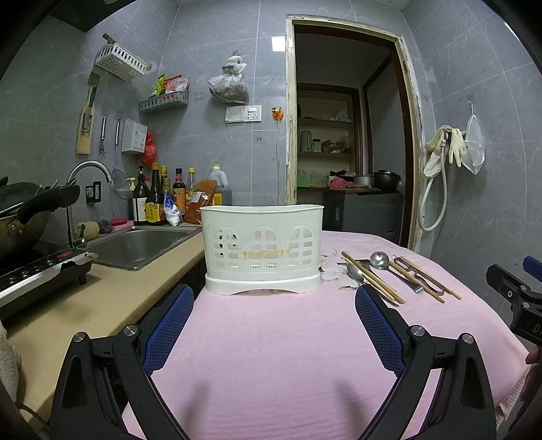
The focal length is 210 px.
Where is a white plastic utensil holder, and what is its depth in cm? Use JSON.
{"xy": [263, 250], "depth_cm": 28.8}
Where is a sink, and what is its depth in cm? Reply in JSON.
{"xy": [139, 245], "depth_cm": 71.0}
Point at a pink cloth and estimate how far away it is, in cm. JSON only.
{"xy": [271, 355], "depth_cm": 17.2}
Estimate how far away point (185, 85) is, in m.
0.791
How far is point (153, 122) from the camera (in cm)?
88.6
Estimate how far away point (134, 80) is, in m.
0.661
